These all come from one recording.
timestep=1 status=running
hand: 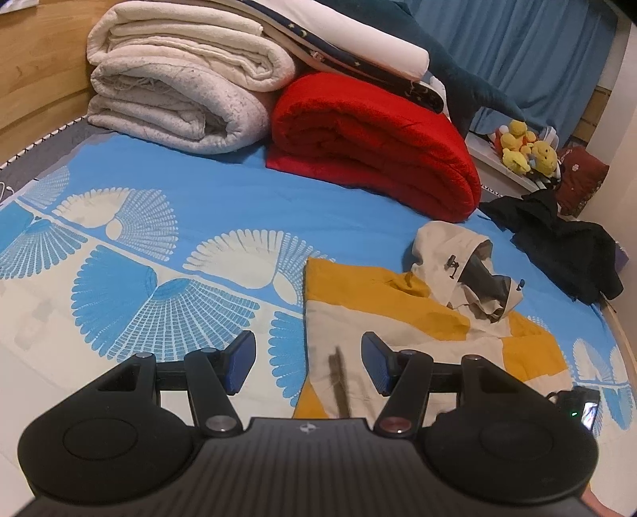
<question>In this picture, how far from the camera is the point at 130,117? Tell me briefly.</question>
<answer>Maybe 614 mm.</answer>
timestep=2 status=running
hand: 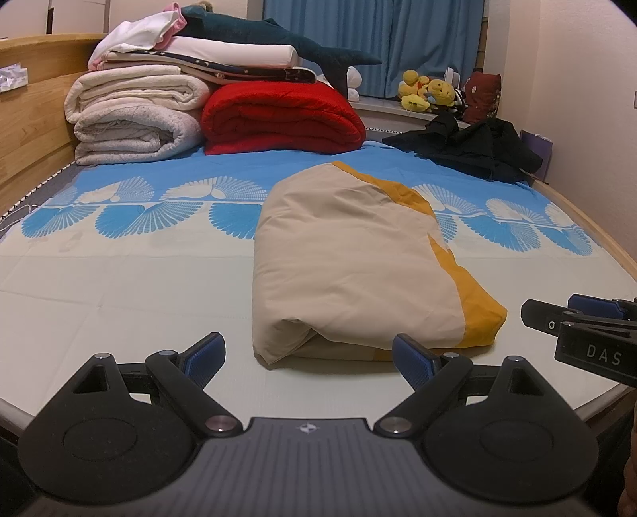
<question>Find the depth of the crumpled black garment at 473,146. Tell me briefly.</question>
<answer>Somewhere near 1022 mm.</answer>
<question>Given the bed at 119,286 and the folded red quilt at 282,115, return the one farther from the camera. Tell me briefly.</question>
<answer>The folded red quilt is further.</answer>
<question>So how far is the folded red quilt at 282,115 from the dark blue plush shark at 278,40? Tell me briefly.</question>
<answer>Around 378 mm.</answer>
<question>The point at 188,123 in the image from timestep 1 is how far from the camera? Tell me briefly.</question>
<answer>Estimated at 598 mm.</answer>
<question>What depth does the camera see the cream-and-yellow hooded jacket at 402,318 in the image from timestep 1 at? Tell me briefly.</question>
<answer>I'd say 395 mm.</answer>
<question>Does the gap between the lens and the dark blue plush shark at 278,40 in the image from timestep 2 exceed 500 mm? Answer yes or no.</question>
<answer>Yes.</answer>
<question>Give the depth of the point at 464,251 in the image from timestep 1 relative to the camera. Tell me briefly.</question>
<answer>That's 512 mm.</answer>
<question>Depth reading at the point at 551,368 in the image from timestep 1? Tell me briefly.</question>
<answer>Looks like 411 mm.</answer>
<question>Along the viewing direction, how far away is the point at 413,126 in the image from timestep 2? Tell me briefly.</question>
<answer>1419 mm, roughly.</answer>
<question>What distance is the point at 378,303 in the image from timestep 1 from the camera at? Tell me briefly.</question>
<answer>Its depth is about 408 mm.</answer>
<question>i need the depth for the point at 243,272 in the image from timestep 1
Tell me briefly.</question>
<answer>Approximately 429 mm.</answer>
